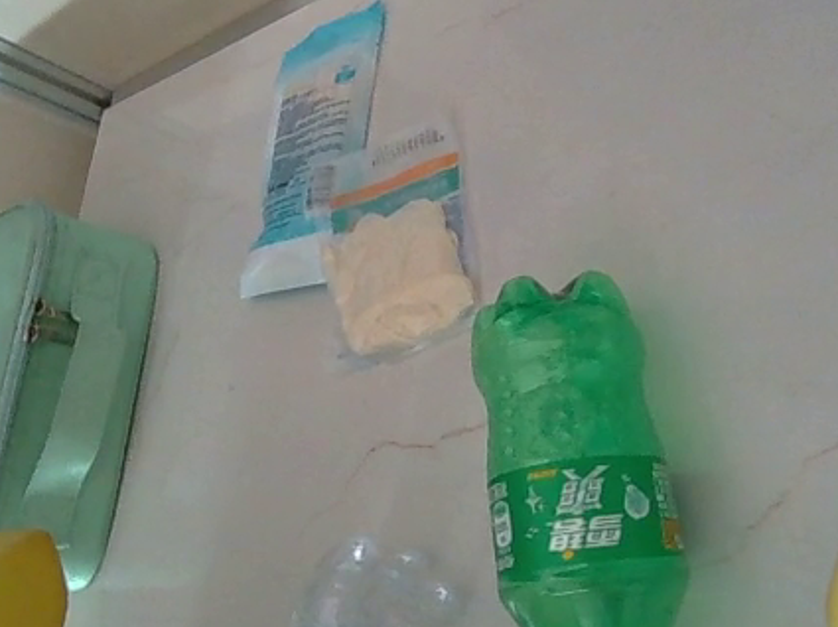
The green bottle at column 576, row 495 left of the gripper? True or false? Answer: false
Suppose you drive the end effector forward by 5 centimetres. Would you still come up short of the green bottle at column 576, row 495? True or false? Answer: true
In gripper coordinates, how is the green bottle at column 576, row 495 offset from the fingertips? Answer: right 4.0 centimetres, then down 8.8 centimetres, then forward 11.4 centimetres
